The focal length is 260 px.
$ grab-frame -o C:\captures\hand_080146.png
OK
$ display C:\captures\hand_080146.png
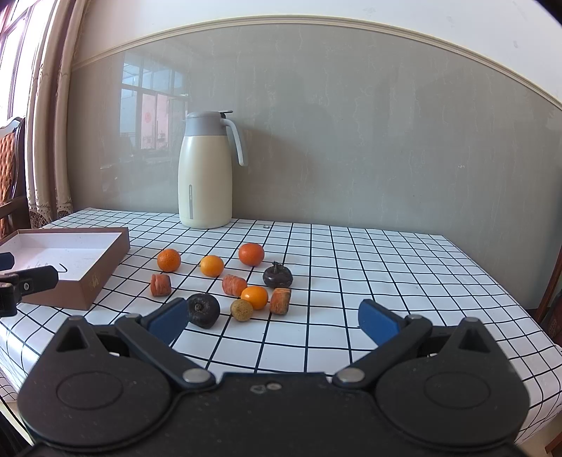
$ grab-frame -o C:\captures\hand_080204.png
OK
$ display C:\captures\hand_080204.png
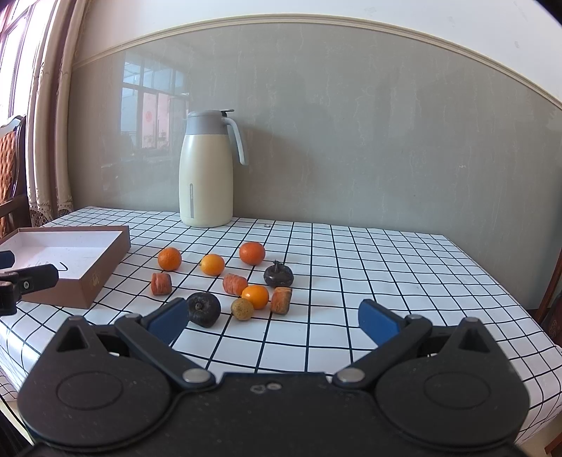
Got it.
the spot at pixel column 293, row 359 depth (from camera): 249 millimeters
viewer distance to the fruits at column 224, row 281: 350 millimeters
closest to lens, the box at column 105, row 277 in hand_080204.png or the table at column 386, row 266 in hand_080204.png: the box
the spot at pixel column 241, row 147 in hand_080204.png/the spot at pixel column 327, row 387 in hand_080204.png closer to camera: the spot at pixel column 327, row 387 in hand_080204.png
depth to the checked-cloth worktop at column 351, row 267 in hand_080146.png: 457 millimeters
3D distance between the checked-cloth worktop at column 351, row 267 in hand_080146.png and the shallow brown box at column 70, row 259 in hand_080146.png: 542 millimeters
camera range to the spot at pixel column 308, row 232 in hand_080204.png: 615 millimeters
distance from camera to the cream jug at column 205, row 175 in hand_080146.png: 563 millimeters
